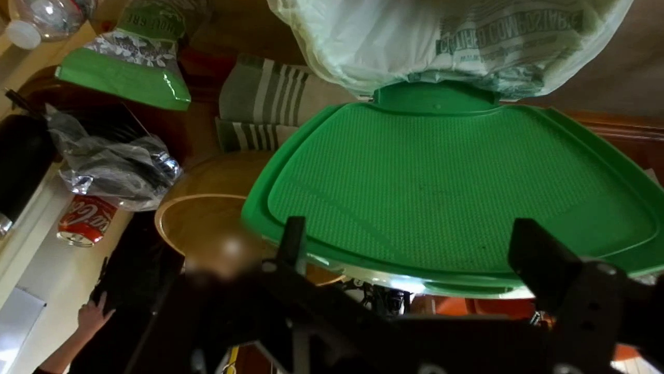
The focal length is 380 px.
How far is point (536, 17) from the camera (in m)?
0.310
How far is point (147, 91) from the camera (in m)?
0.425
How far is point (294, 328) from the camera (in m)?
0.096
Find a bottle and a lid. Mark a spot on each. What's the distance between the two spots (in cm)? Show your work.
Bottle: at (47, 19), depth ≈ 40.8 cm
Lid: at (22, 31), depth ≈ 39.0 cm
Offset in the image plane ≈ 2.4 cm
Depth offset = 40.8 - 39.0 = 1.8 cm
Straight-line distance = √(offset in the image plane² + depth offset²) = √(2.4² + 1.8²) = 3.0 cm
